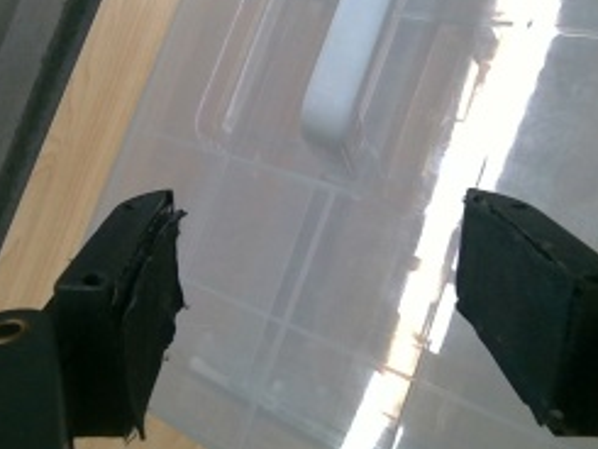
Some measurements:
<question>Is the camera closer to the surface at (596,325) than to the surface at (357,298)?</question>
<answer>Yes</answer>
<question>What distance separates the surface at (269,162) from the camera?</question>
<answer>Approx. 387 mm</answer>
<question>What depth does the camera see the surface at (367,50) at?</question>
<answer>Approx. 126 mm</answer>
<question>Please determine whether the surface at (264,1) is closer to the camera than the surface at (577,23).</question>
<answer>No</answer>
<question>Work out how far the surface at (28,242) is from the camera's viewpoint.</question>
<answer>Approx. 465 mm</answer>
